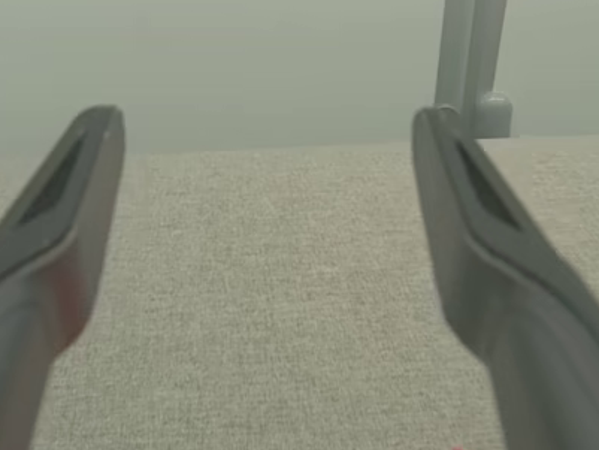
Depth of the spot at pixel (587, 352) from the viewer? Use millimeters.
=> 74mm
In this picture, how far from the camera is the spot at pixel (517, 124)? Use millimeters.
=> 795mm
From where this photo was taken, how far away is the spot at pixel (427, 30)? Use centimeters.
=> 71.4cm
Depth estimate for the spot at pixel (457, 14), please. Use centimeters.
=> 71.1cm
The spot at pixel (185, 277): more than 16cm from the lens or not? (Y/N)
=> Y
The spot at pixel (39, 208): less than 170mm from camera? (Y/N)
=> Y
